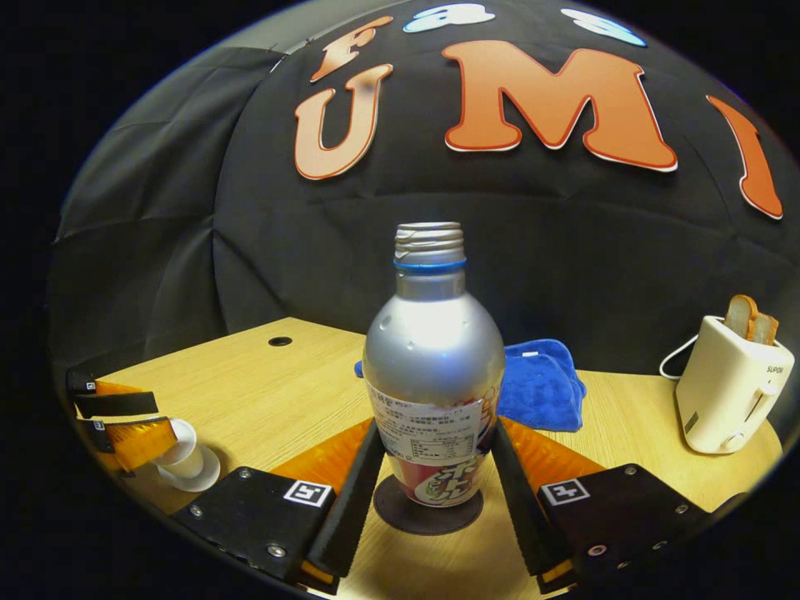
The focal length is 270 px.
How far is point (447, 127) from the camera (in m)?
0.351
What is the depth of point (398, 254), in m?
0.096
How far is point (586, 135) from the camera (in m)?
0.265
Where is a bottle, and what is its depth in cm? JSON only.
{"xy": [434, 359], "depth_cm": 8.9}
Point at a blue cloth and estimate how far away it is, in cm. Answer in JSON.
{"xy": [542, 394], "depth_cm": 33.1}
